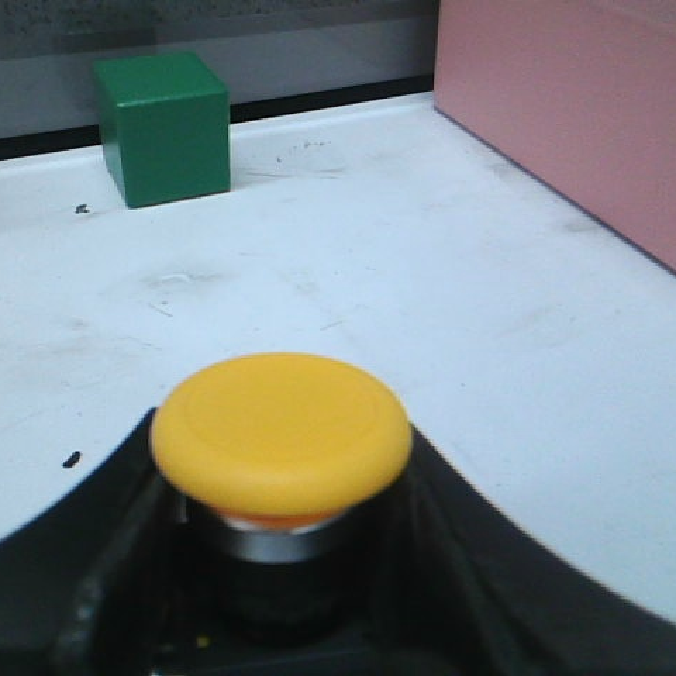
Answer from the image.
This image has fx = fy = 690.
lens-to-green cube located at column 162, row 104 distance ... 28.4 cm
grip width for the green cube located at column 162, row 104 ... 5.7 cm
